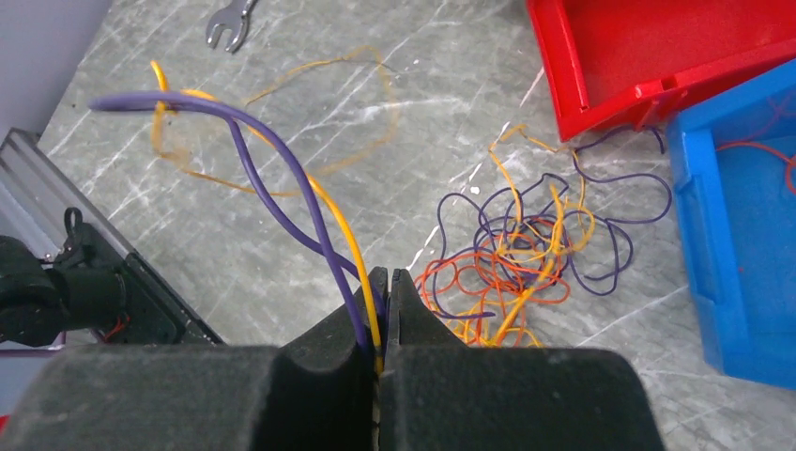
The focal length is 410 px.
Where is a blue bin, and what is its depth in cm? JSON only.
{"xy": [733, 196], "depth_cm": 27.1}
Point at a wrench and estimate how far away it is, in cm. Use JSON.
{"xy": [230, 19], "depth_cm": 42.5}
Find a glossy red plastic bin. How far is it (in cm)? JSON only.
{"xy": [642, 56], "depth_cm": 29.9}
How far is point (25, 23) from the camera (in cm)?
48.3
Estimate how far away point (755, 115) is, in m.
0.219
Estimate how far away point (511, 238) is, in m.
0.319
